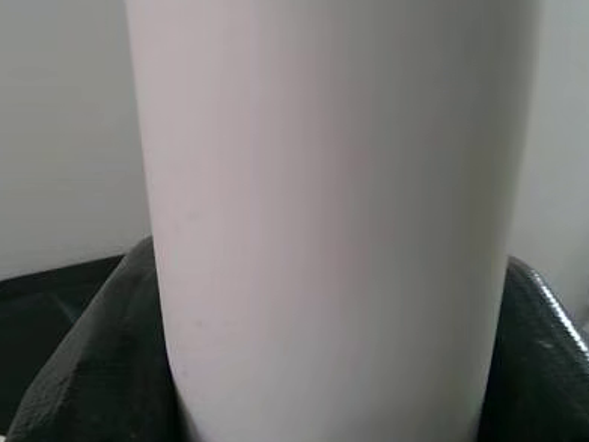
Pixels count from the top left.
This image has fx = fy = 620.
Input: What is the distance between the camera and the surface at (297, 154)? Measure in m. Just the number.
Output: 0.052
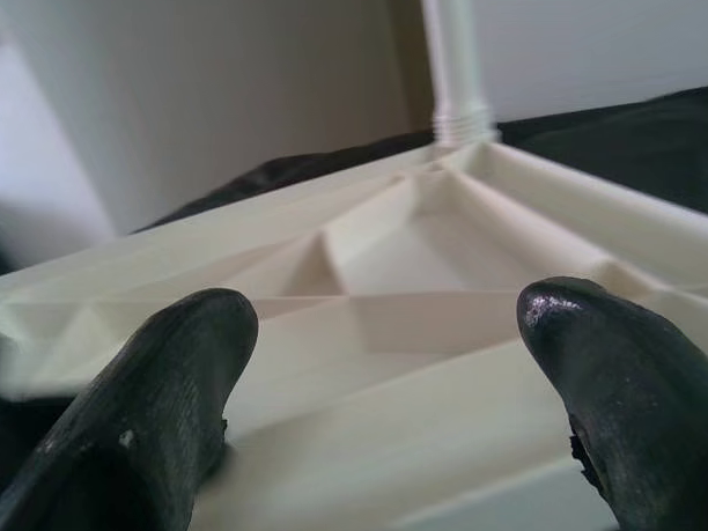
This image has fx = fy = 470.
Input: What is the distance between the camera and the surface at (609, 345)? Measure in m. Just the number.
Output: 0.073
